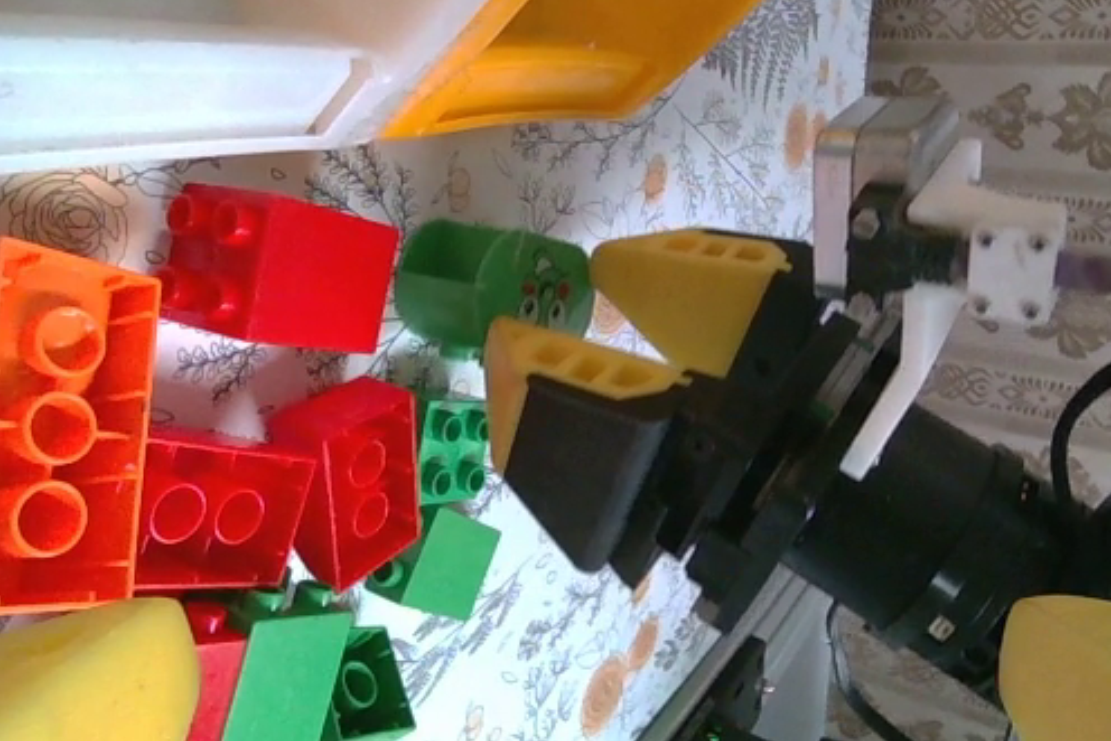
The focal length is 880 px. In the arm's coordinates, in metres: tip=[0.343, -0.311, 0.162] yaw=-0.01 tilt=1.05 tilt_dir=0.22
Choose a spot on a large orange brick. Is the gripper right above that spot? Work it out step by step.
Large orange brick: at (30, 424)
Going straight down, the gripper lands at: (43, 432)
Error right in the picture ≈ -0.001 m
Error up in the picture ≈ 0.002 m
Picture right, in the arm's axes = (cos(yaw), sin(yaw)) = (cos(-0.01), sin(-0.01)) = (1.000, -0.010)
Picture up, in the arm's axes = (-sin(yaw), cos(yaw)) = (0.010, 1.000)
Move = error right × picture right + error up × picture up = -0.001 × (1.000, -0.010) + 0.002 × (0.010, 1.000) = (-0.001, 0.002) m
Target = tip + move = (0.343, -0.311) + (-0.001, 0.002) = (0.342, -0.309) m
Distance to move = √((-0.001)² + 0.002²) = 0.002 m
Lined up (within 0.02 m)? 0.002 < 0.02, so yes
